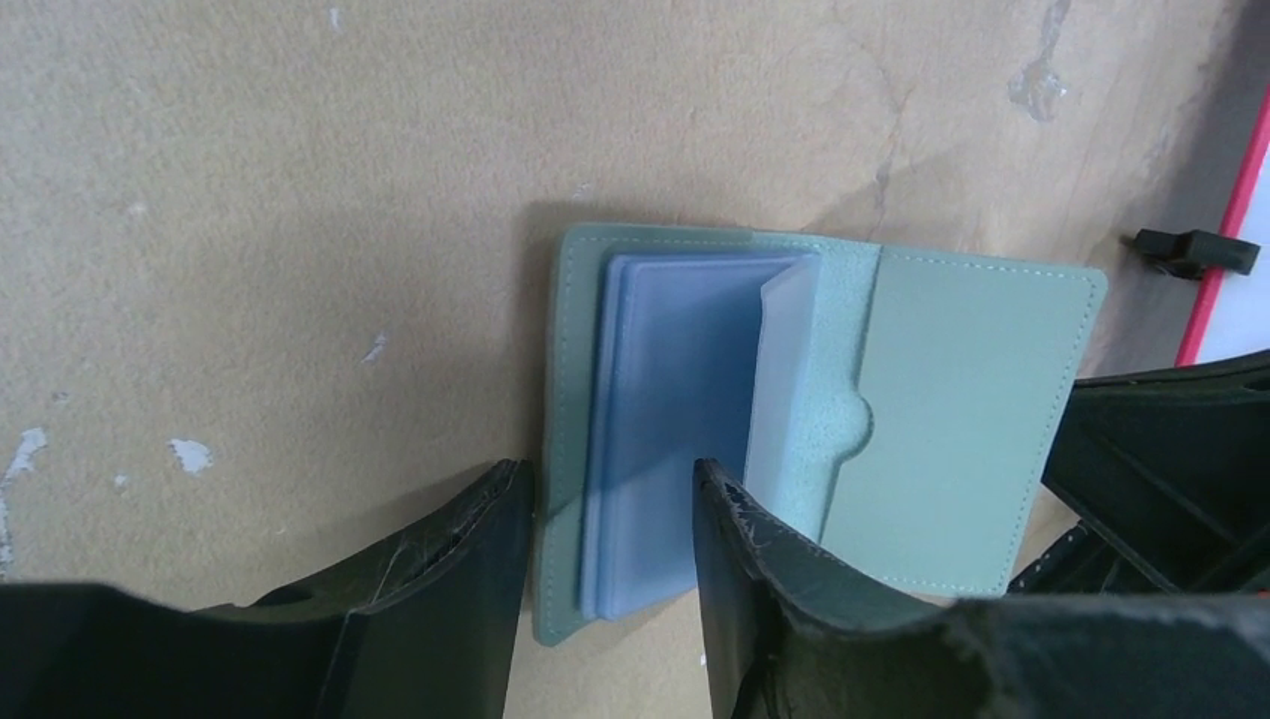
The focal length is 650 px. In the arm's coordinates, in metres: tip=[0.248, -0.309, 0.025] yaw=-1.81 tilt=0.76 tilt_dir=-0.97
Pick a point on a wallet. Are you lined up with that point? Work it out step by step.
Wallet: at (857, 363)
Going straight down, the gripper lands at: (608, 472)
Error right in the picture ≈ 0.076 m
Error up in the picture ≈ 0.017 m
Picture right, in the arm's axes = (cos(yaw), sin(yaw)) = (cos(-1.81), sin(-1.81)) = (-0.237, -0.972)
Picture up, in the arm's axes = (-sin(yaw), cos(yaw)) = (0.972, -0.237)
Move = error right × picture right + error up × picture up = 0.076 × (-0.237, -0.972) + 0.017 × (0.972, -0.237) = (-0.001, -0.078) m
Target = tip + move = (0.248, -0.309) + (-0.001, -0.078) = (0.247, -0.387) m
Length of the move = √((-0.001)² + (-0.078)²) = 0.078 m
Lined up (within 0.02 m)? 0.078 ≥ 0.02, so no
